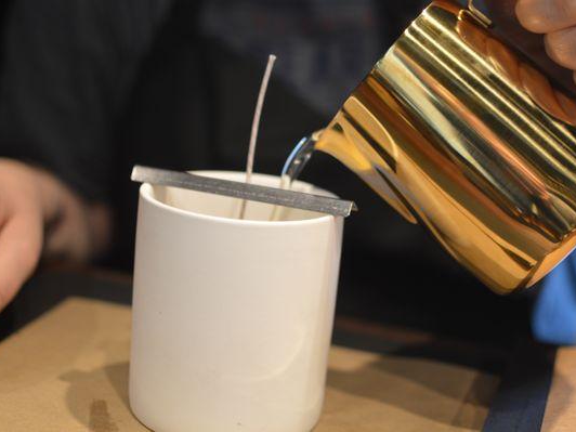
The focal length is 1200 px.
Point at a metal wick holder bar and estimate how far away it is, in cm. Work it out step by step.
Pixel: (243, 191)
Edge pixels: (132, 171), (355, 208)
Size in pixels = sqrt((355 - 132)**2 + (208 - 171)**2) = 226 px
True size ~ 8.8 cm
Distance from the camera = focal length * true size / size in pixels = 1200 * 8.8 / 226 = 46.7 cm
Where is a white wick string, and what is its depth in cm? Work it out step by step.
Pixel: (257, 126)
Edge pixels: (239, 217), (270, 54)
Size in pixels = sqrt((270 - 239)**2 + (217 - 54)**2) = 166 px
True size ~ 6.7 cm
Distance from the camera = focal length * true size / size in pixels = 1200 * 6.7 / 166 = 48.4 cm
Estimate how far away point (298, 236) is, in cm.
45.1
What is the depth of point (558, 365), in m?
0.532
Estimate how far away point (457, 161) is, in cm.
45.5
